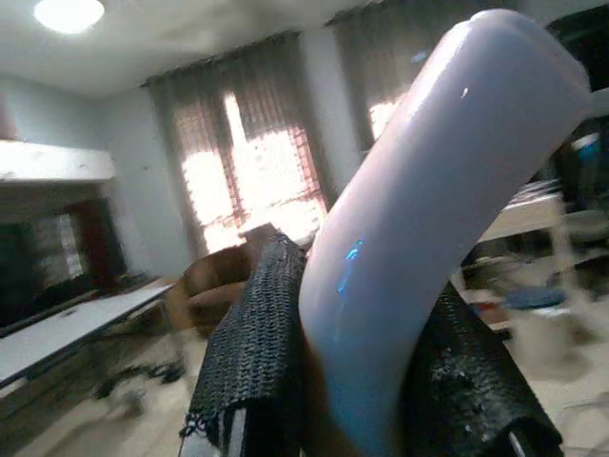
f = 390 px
distance camera the surface at [388, 172] 65 mm
distance camera the surface at [322, 427] 66 mm
distance camera the surface at [412, 356] 61 mm
distance camera the surface at [357, 324] 61 mm
distance camera the surface at [403, 153] 65 mm
distance camera the surface at [321, 402] 65 mm
Calculate the distance from the surface at [322, 427] to the surface at [388, 172]. 45 mm
